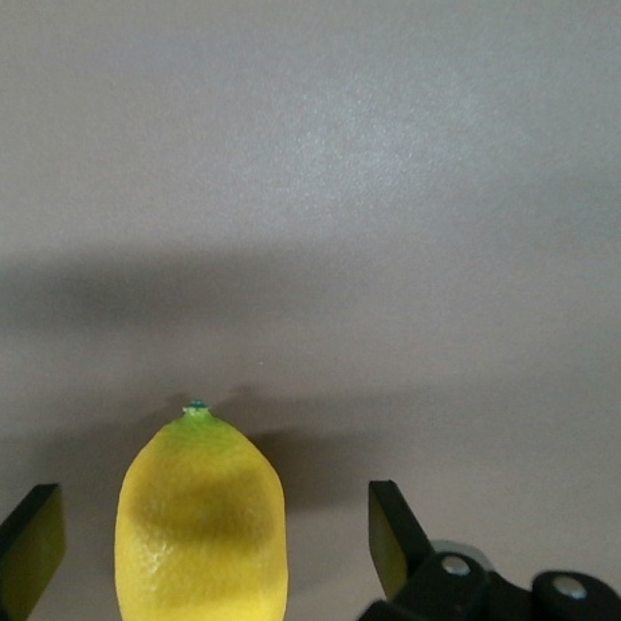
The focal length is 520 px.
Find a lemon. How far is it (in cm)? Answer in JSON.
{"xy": [199, 534], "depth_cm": 15.2}
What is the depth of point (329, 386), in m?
0.203
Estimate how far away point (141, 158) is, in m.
0.189
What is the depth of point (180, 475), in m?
0.162
